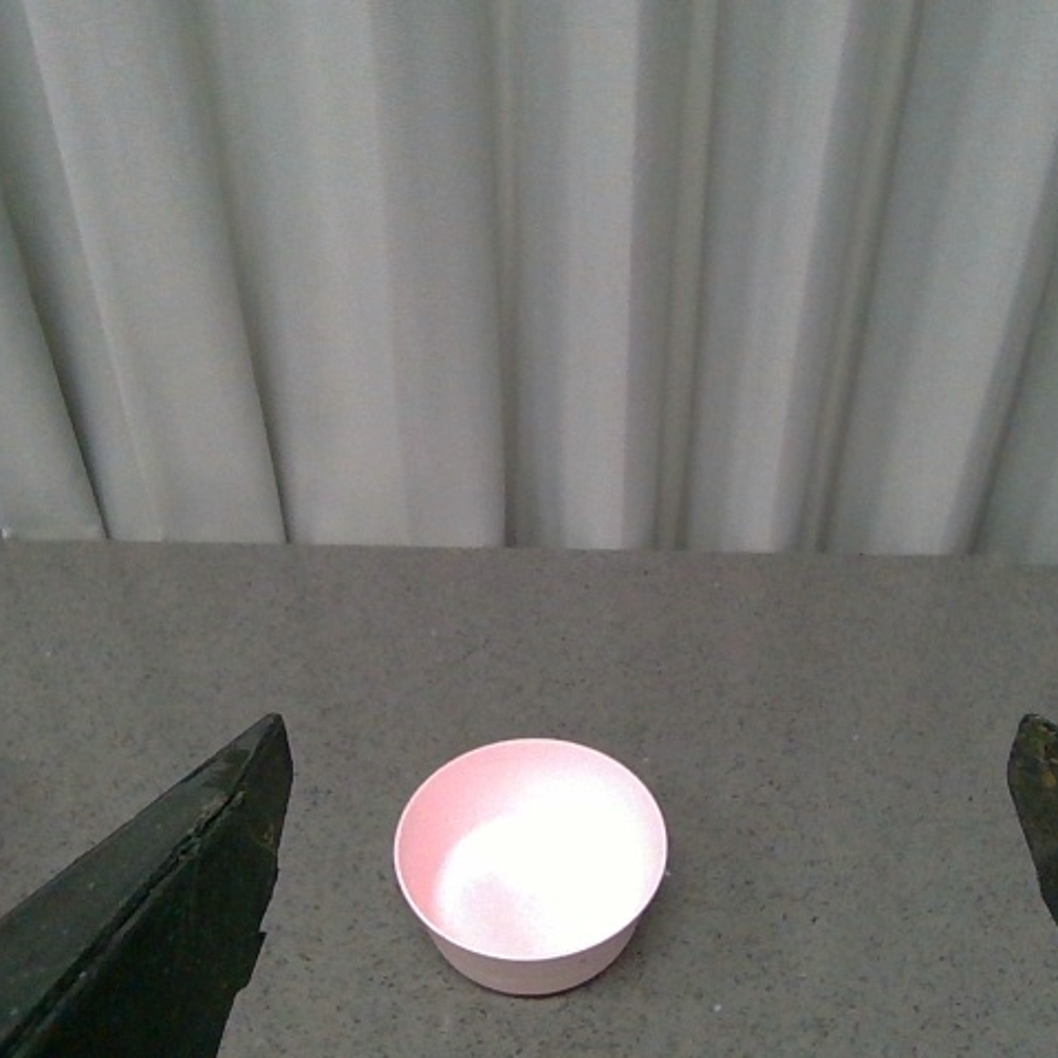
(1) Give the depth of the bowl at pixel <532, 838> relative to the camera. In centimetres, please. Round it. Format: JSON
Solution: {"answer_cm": 44}
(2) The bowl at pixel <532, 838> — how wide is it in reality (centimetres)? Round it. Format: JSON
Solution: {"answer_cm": 12}
